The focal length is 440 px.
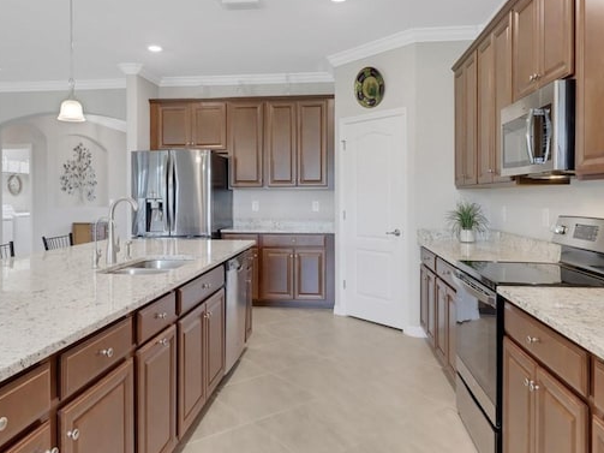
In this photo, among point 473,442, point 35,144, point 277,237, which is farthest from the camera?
point 35,144

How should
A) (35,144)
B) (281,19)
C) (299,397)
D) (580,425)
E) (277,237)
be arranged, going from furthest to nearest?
(35,144) > (277,237) > (281,19) > (299,397) > (580,425)

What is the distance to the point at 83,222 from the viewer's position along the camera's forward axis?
328 inches

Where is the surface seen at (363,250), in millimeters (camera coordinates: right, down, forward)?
(608, 239, 4483)

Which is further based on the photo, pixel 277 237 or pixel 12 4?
pixel 277 237

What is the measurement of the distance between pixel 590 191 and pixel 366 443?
1.76 m

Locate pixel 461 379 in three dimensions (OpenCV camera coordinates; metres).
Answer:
(0.89, 0.85, 2.54)

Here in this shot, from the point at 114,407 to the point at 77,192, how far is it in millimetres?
7941

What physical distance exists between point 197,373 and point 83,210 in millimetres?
7145

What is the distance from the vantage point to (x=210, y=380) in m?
2.55

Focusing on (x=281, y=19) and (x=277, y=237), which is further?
(x=277, y=237)

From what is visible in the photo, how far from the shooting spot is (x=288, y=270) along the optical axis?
498 cm

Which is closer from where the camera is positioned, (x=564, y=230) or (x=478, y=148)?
(x=564, y=230)

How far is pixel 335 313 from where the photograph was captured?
4.76m

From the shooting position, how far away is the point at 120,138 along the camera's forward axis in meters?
8.35

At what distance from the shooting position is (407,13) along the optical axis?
357 centimetres

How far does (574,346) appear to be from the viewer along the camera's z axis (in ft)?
4.43

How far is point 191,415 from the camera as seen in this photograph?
2.22 meters

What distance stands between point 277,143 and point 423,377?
3062 mm

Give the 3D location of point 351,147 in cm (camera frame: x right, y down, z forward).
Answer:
(49, -80, 450)

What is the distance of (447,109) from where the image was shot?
3980mm

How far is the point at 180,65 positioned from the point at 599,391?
15.6ft

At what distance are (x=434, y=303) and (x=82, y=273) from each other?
245 cm
